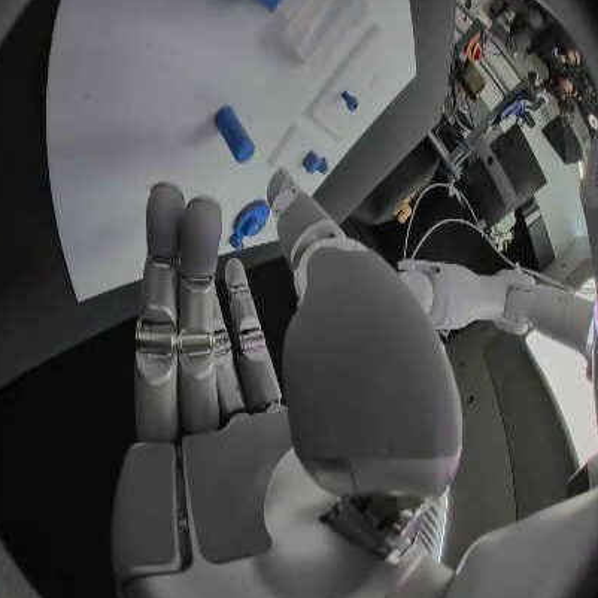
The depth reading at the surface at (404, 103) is 29 cm.
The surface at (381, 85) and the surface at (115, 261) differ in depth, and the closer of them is the surface at (115, 261).
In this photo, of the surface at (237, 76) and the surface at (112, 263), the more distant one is the surface at (112, 263).
